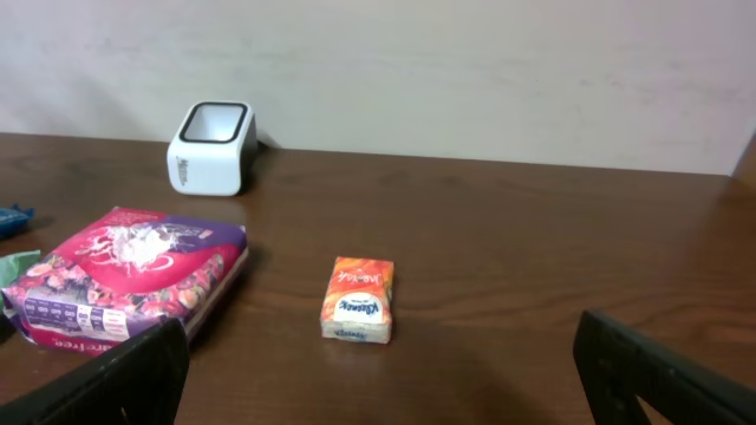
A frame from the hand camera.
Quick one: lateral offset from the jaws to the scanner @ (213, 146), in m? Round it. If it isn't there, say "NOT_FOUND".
0.19 left
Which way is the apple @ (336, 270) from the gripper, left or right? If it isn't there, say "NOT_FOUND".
NOT_FOUND
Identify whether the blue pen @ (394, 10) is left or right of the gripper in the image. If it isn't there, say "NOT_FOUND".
NOT_FOUND
